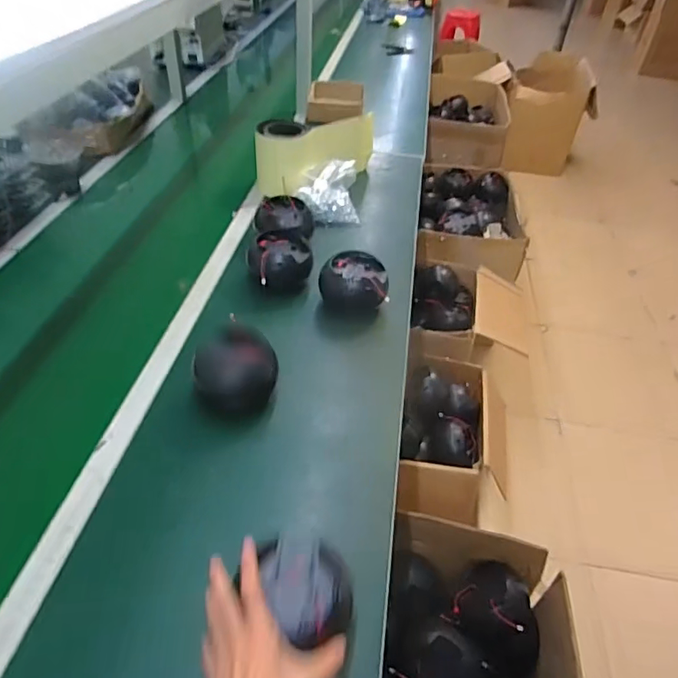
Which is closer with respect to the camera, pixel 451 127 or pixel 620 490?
pixel 620 490

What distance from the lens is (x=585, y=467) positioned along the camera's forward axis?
1.69 meters

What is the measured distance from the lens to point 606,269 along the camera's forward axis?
2.44 metres

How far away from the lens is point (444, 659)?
84.8 centimetres

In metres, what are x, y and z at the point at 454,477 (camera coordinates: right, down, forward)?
(0.279, 0.333, 1.255)

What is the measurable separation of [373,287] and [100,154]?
968 millimetres

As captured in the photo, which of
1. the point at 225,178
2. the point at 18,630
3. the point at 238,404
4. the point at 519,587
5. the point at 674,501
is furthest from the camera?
the point at 225,178

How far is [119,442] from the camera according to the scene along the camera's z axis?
0.76m

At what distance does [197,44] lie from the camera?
1927mm

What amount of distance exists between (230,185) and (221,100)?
1.318ft

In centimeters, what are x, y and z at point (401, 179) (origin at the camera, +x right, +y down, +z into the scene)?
(17.1, -43.7, 140.2)

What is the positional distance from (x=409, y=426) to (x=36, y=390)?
0.82m

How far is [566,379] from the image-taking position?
201.3cm

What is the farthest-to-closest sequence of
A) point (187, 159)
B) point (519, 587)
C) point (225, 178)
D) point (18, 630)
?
point (225, 178)
point (187, 159)
point (519, 587)
point (18, 630)

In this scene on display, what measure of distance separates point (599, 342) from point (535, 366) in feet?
0.90

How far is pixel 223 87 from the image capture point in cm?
214.6

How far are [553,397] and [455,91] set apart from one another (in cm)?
148.4

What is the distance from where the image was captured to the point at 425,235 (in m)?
1.73

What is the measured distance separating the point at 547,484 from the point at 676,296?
1.17 meters

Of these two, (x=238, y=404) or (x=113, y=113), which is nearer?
(x=238, y=404)

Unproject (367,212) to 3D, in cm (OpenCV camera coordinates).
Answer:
(7.2, -31.7, 128.9)

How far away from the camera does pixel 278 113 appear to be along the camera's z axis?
232.7 centimetres

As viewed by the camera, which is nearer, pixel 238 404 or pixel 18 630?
pixel 18 630
